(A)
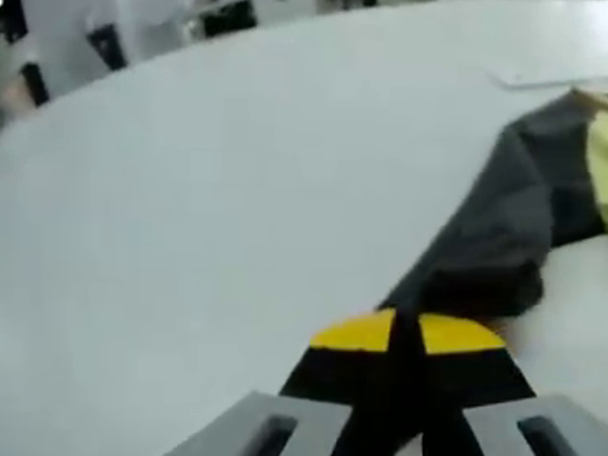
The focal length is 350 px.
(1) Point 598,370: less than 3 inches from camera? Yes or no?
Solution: No.
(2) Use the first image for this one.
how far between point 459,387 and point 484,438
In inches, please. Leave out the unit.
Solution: 0.7
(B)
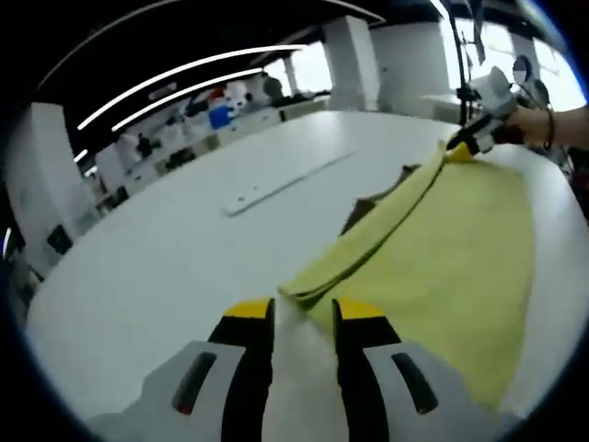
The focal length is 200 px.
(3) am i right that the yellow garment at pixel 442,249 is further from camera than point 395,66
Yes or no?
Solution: No.
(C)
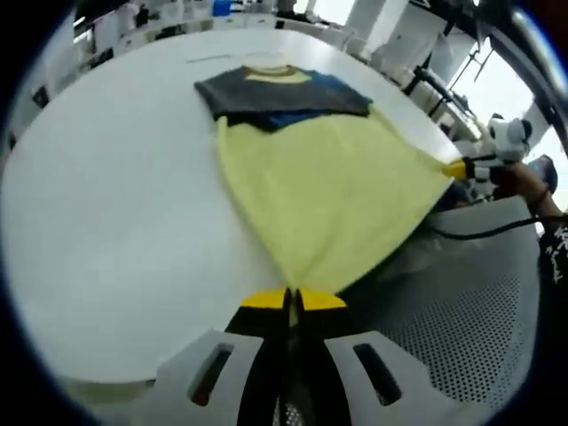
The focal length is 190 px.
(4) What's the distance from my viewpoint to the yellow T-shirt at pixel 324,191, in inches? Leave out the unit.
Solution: 7.3
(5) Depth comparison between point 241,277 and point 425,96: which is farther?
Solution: point 425,96
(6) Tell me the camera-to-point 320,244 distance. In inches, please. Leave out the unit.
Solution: 5.9
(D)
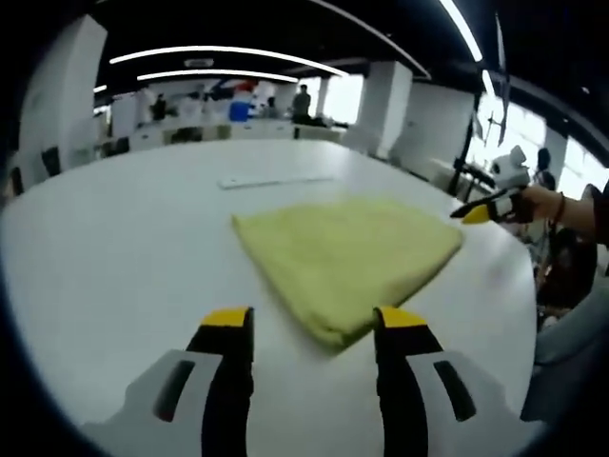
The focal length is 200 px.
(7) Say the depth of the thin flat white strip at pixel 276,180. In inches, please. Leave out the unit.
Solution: 17.1
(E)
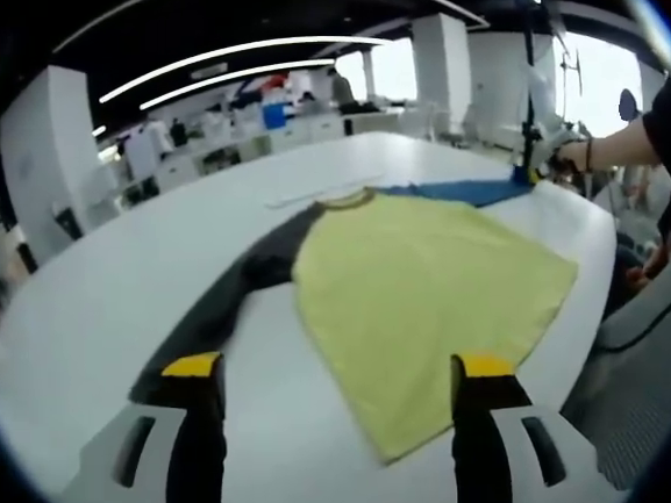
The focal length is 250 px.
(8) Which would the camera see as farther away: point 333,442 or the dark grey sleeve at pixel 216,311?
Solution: dark grey sleeve at pixel 216,311
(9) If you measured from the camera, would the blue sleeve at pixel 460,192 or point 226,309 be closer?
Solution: point 226,309
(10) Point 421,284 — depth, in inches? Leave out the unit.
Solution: 11.1
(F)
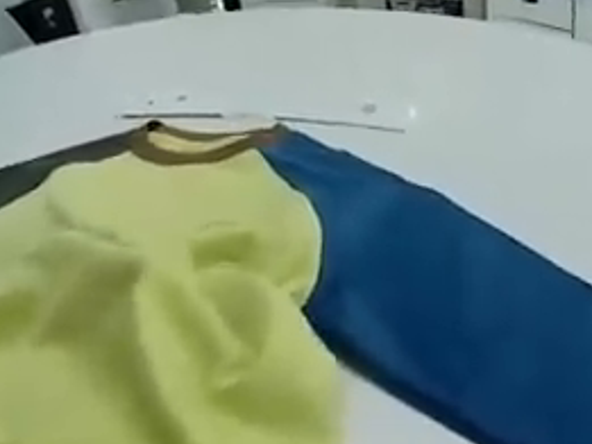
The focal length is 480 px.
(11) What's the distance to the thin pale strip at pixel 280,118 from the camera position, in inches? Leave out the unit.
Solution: 17.0
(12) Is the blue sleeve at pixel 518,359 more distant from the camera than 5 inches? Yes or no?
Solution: Yes.
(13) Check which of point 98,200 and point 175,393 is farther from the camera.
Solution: point 98,200
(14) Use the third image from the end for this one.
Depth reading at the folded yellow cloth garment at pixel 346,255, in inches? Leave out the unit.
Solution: 9.5
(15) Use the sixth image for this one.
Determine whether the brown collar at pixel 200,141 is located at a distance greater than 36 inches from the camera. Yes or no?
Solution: No.
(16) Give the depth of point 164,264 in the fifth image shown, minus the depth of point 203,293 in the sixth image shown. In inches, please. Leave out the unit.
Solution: 7.6
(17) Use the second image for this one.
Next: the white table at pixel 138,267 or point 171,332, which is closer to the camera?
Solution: point 171,332
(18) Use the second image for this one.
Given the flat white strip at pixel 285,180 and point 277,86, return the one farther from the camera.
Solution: point 277,86
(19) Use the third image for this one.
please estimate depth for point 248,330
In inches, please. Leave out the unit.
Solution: 2.6
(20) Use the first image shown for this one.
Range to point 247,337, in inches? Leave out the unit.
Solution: 8.2
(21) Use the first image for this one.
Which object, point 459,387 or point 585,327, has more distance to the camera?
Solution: point 585,327
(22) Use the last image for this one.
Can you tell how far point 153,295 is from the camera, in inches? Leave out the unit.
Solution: 7.6
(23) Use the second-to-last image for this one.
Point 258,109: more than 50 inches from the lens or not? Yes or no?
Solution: Yes.
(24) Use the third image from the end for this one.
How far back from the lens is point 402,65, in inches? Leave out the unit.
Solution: 120.1
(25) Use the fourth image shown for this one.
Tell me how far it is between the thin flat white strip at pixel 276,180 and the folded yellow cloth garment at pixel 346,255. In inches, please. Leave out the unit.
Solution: 10.4
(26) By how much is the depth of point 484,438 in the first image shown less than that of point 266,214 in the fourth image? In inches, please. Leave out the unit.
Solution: 9.7
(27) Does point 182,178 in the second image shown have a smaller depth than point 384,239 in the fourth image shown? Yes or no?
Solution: No.
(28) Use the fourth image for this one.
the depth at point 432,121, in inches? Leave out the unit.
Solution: 142.0
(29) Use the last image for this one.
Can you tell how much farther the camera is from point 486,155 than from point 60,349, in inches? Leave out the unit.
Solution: 6.7
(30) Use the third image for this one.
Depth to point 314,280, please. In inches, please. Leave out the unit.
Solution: 5.2
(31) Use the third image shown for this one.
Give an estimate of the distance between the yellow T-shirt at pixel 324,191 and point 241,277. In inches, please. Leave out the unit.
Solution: 4.4
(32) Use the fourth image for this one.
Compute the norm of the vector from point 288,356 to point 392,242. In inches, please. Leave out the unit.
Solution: 8.7
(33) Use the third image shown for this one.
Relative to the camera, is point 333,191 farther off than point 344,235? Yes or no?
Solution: Yes.
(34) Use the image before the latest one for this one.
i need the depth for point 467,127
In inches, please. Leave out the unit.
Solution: 119.3
